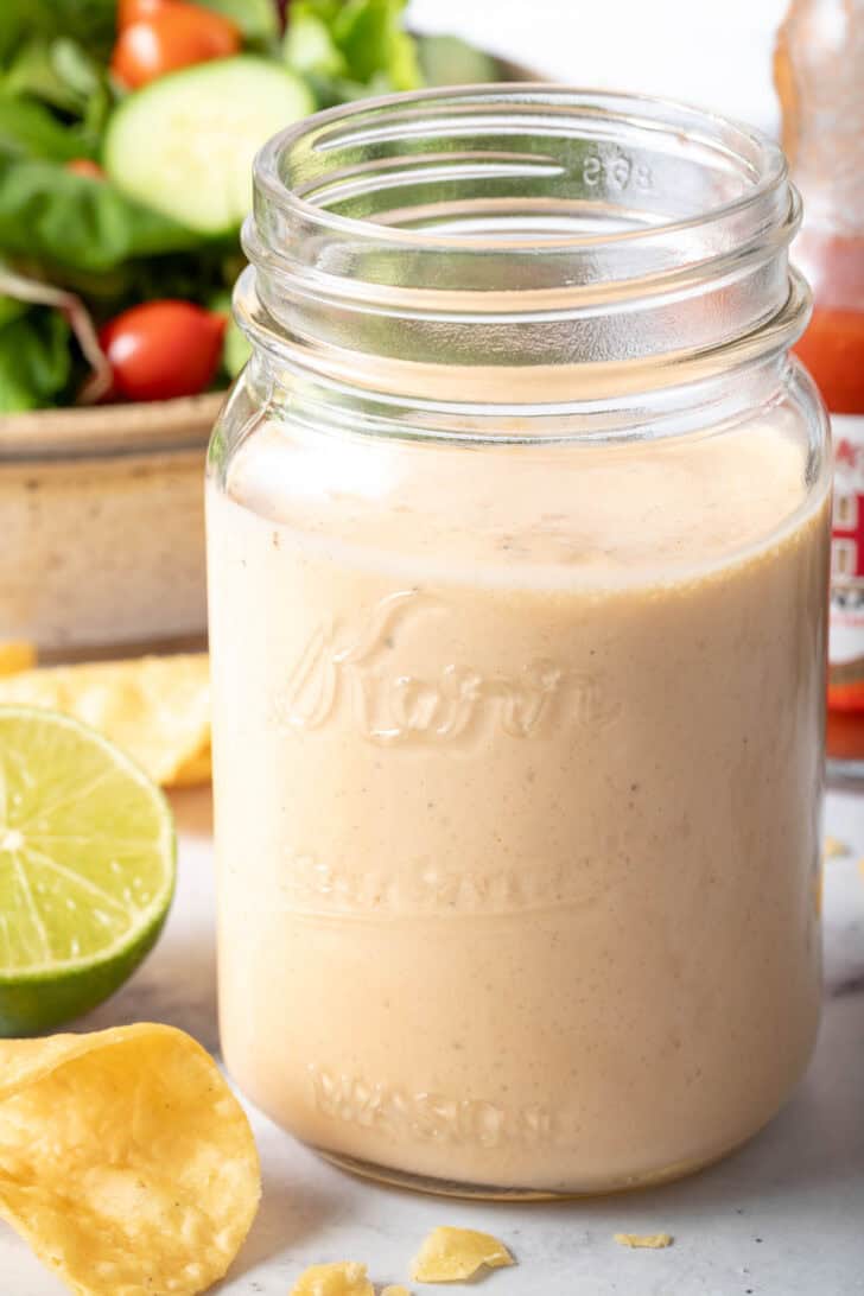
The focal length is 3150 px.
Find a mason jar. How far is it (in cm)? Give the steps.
Position in the image: (519, 646)
Endpoints: (519, 86), (519, 1190)
Size in pixels = 1190 − 86 = 1104 px
Real size ≈ 13.9 cm
Depth = focal length × real size / size in pixels = 3150 × 13.9 / 1104 = 39.7 cm
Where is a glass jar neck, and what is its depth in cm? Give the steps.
Position in the image: (520, 249)
Endpoints: (248, 249), (783, 249)
Size in pixels = 783 − 248 = 535 px
Real size ≈ 6.7 cm
Depth = focal length × real size / size in pixels = 3150 × 6.7 / 535 = 39.4 cm
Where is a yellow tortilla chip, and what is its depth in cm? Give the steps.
Position in the image: (457, 1256)
Endpoints: (412, 1263), (506, 1247)
Size in pixels = √((506 − 412)² + (1263 − 1247)²) = 95 px
Real size ≈ 1.2 cm
Depth = focal length × real size / size in pixels = 3150 × 1.2 / 95 = 39.8 cm
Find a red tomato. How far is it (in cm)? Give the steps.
Position in the image: (164, 350)
Endpoints: (109, 361), (223, 336)
Size in pixels = √((223 − 109)² + (361 − 336)²) = 117 px
Real size ≈ 2.4 cm
Depth = focal length × real size / size in pixels = 3150 × 2.4 / 117 = 64.6 cm
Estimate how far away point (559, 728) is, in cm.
38.5
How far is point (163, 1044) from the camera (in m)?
0.41
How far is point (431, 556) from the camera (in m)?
0.38
